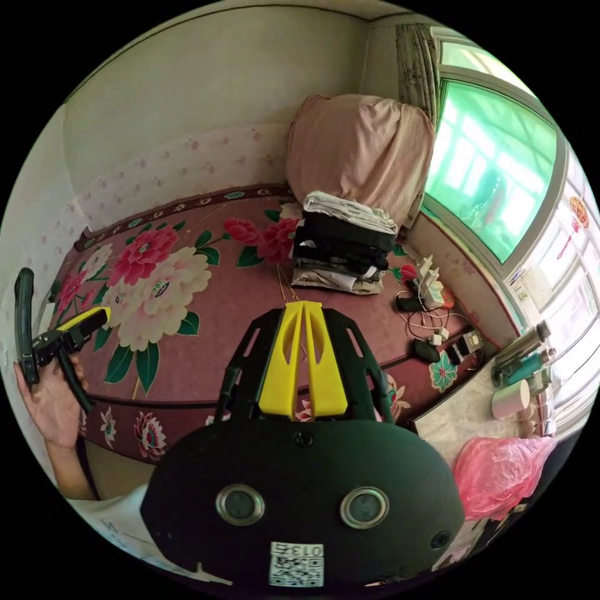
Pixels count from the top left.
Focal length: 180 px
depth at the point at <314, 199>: 63.5 cm
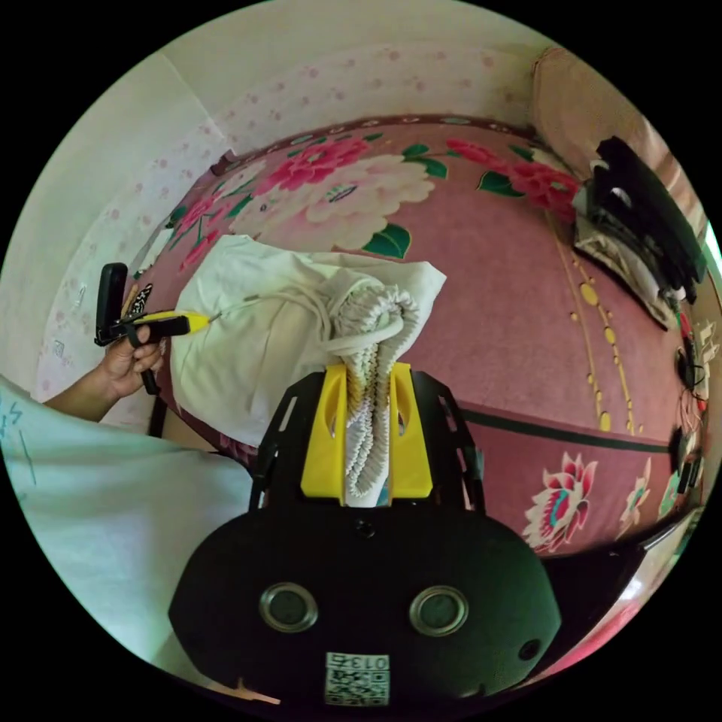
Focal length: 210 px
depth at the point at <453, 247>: 42.7 cm
